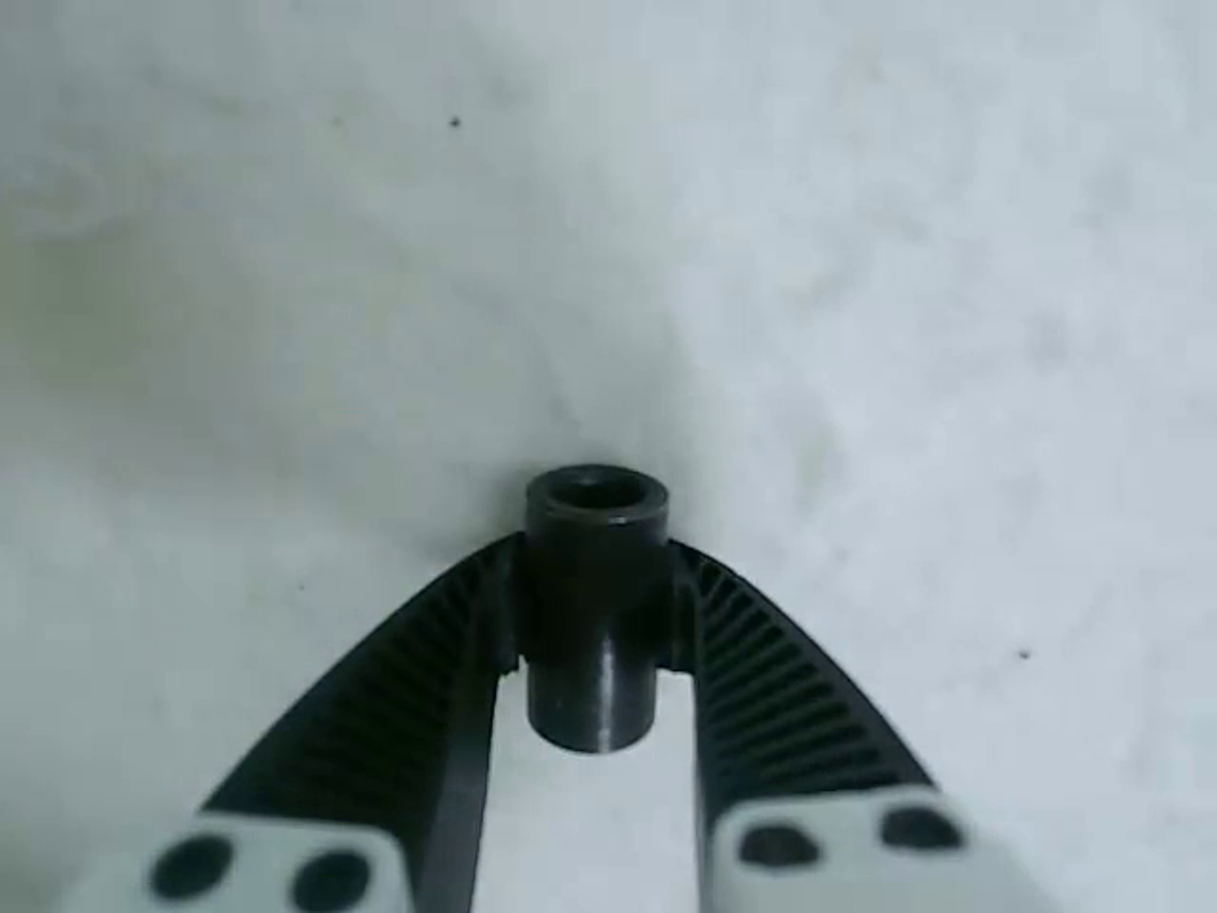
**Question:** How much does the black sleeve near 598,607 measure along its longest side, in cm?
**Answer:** About 4.2 cm

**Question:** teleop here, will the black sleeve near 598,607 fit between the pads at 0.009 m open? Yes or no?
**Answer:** No

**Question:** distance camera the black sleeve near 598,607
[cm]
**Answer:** About 11.8 cm

